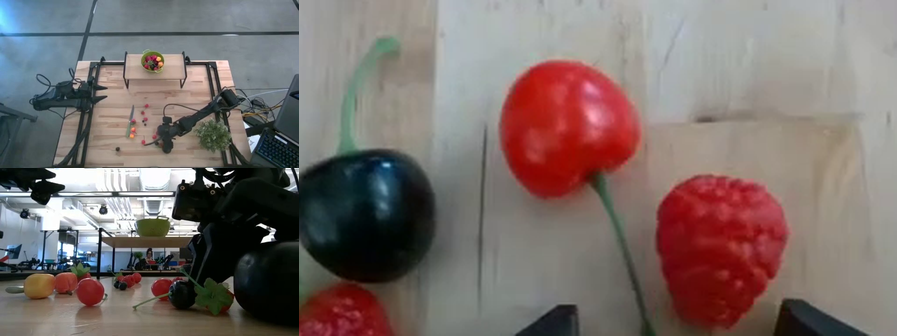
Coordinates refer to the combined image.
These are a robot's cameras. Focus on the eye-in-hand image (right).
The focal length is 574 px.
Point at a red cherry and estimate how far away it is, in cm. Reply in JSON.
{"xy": [569, 125], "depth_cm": 10.2}
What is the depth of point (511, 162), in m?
0.105
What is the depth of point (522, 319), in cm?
11.3
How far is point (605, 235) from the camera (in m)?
0.115
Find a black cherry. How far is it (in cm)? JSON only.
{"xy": [363, 212], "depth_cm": 10.0}
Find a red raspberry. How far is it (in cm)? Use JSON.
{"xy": [721, 249], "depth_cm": 9.5}
